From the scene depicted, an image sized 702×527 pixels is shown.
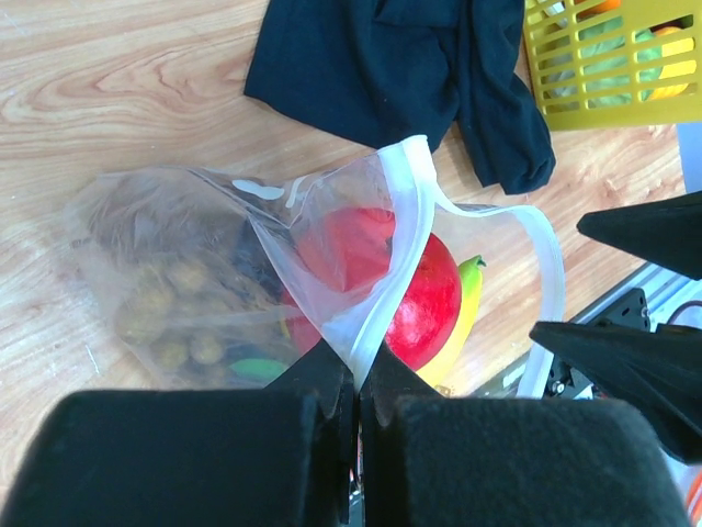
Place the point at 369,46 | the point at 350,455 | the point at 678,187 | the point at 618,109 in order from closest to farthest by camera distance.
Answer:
the point at 350,455 → the point at 369,46 → the point at 618,109 → the point at 678,187

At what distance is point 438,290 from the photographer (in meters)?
0.174

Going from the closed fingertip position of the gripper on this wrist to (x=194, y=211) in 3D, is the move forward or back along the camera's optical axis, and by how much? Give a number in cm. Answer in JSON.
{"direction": "forward", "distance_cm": 15.9}

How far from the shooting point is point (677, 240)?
20.7 centimetres

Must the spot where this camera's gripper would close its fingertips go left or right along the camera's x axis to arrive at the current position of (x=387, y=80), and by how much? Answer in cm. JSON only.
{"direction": "right", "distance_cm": 2.3}

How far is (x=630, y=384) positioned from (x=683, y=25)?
292mm

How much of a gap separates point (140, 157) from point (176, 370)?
155 millimetres

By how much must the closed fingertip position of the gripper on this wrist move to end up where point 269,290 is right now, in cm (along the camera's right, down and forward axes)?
(-6.9, 0.0, 18.7)

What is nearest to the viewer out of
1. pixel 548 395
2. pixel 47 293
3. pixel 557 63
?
pixel 47 293

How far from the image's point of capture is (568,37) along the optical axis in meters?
0.382

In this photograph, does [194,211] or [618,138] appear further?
[618,138]

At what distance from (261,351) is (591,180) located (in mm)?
425

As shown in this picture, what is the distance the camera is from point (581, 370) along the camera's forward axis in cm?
19.3

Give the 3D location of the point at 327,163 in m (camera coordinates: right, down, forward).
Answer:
(-0.025, -0.086, 0.354)

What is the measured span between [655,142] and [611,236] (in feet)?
1.440

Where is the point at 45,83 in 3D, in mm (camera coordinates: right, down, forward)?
(-195, -114, 264)

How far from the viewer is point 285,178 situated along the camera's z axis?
0.339 meters

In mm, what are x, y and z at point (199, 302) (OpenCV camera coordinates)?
(-119, 26, 320)

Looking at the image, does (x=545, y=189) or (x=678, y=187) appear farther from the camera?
(x=678, y=187)

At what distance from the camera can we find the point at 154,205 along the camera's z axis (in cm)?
29.5

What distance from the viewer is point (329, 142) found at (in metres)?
0.352

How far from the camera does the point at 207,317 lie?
1.063 feet

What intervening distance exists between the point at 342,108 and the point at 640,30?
23.5cm

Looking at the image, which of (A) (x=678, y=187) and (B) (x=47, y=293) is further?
(A) (x=678, y=187)

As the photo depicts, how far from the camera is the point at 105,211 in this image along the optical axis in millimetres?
284

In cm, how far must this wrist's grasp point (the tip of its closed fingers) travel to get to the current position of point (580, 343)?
10.0

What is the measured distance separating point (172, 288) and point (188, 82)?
0.146 m
